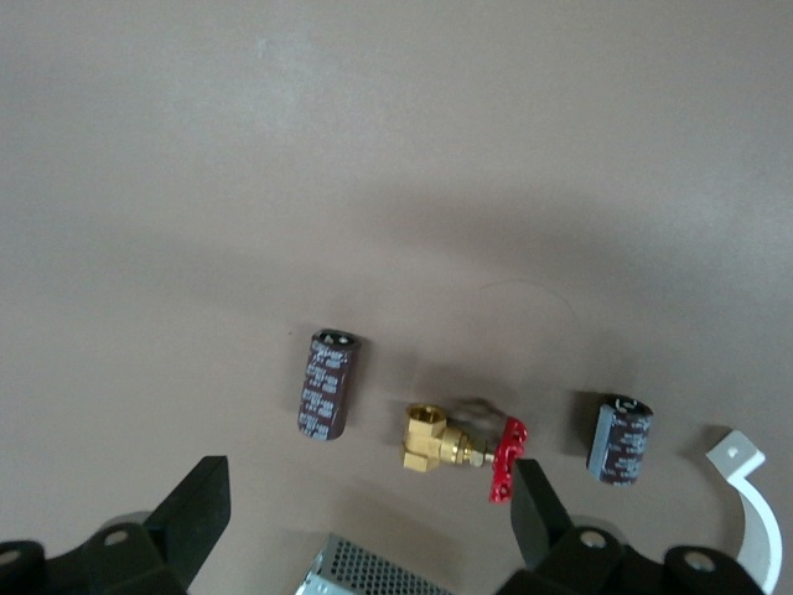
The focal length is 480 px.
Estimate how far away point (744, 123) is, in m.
0.254
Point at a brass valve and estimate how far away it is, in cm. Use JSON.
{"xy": [434, 443], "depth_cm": 29.0}
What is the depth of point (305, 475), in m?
0.330
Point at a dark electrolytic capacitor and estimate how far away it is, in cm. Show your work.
Pixel: (335, 347)
Edges: (317, 439), (338, 331)
Size in pixels = √((338 - 317)² + (439 - 331)²) = 110 px
Real size ≈ 6.6 cm
Depth = focal length × real size / size in pixels = 480 × 6.6 / 110 = 28.8 cm
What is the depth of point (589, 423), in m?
0.306
